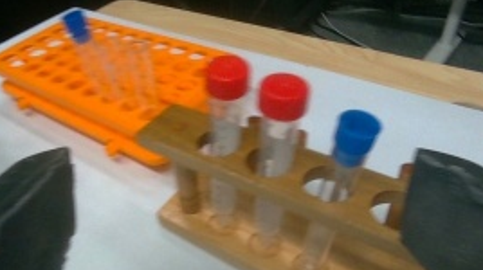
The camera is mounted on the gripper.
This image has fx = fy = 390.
### Seen from the wrist camera, is moving the orange rack @ [45, 74] toward the blue screw cap @ [359, 130] a move to the right or to the left?
A. left
B. right
B

### Robot gripper fingers open to 30 millimetres: is the blue screw cap @ [359, 130] too wide to fit between them?
A. No
B. Yes
A

### Benchmarked against the blue screw cap @ [359, 130], is the orange rack @ [45, 74] farther or closer from the viewer's standpoint?
A. farther
B. closer
A

### In this photo, which way must the orange rack @ [45, 74] travel vertically to reach the blue screw cap @ [359, 130]: up or down?
A. up
B. down
B

